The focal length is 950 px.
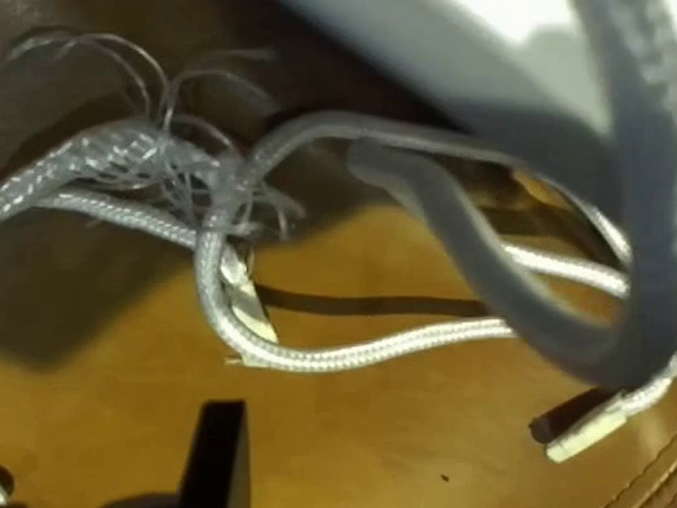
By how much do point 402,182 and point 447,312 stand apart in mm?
52

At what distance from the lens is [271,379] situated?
0.287 m

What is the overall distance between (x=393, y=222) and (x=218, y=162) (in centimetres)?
5.6

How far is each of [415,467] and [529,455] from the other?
0.038 m

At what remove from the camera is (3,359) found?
0.264 meters

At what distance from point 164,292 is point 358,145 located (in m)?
0.068

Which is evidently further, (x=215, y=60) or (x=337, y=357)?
(x=337, y=357)

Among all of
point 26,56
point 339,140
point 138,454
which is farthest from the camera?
point 138,454

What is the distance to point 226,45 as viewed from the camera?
0.243 m

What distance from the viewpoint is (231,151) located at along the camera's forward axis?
9.76 inches

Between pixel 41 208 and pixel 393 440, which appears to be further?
pixel 393 440

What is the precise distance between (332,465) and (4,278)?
11.9 cm

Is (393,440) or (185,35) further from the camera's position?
(393,440)

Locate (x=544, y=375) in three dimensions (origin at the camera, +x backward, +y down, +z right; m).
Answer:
(-0.303, 0.039, 0.066)

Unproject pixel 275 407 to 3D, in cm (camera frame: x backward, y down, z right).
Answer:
(-29.1, 4.8, -1.9)

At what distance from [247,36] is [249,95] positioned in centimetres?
1.5

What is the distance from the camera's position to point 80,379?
10.73 inches

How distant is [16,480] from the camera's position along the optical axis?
281mm

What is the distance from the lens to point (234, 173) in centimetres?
24.8

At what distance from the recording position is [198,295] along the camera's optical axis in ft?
0.858

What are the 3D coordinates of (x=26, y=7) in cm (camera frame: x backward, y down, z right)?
(-22.9, -5.8, -7.4)

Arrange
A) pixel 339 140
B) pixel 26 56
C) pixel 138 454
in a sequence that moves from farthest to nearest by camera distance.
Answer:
pixel 138 454 → pixel 339 140 → pixel 26 56

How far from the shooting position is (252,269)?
10.52 inches
